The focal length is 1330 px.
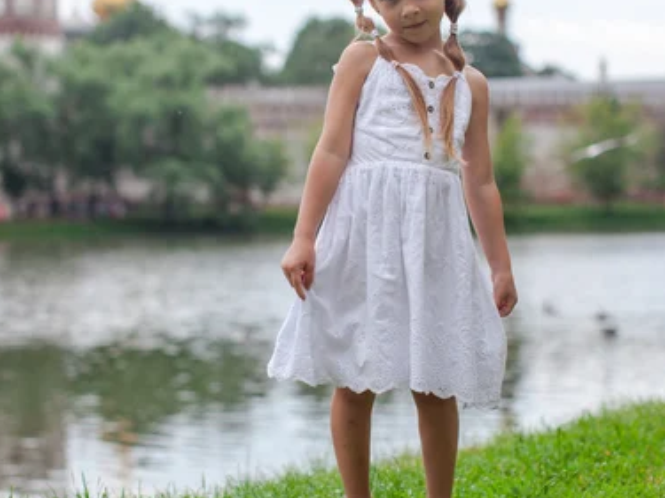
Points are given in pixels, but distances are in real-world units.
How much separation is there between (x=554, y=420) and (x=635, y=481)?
4.06m

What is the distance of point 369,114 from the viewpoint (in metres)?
3.29

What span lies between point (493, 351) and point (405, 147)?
1.77 ft

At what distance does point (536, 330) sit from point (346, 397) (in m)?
11.0

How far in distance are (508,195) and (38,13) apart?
21326 millimetres

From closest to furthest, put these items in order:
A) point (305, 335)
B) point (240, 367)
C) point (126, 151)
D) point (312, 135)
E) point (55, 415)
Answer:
point (305, 335) < point (55, 415) < point (240, 367) < point (126, 151) < point (312, 135)

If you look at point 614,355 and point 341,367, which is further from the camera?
point 614,355

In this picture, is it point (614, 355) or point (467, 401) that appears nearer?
point (467, 401)

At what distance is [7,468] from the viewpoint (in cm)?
717

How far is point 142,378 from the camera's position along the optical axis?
10683 mm

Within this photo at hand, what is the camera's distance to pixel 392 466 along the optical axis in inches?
189

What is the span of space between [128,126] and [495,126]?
64.2 feet

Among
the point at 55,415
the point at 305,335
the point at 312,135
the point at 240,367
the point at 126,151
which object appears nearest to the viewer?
the point at 305,335

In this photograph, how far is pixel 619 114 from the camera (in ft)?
157

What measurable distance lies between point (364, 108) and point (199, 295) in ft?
50.7

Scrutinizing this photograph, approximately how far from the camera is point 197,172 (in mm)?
36152

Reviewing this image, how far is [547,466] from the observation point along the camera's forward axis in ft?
13.9

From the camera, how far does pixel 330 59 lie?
55345 millimetres

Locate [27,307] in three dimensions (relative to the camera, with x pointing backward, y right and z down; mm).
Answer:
(-16854, -3868, 742)

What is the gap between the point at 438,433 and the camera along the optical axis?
329 centimetres

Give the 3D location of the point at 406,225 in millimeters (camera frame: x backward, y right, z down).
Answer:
(-3178, 178, -55)

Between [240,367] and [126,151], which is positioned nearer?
[240,367]

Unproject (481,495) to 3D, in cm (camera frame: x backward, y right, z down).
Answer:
(-378, 42, 70)
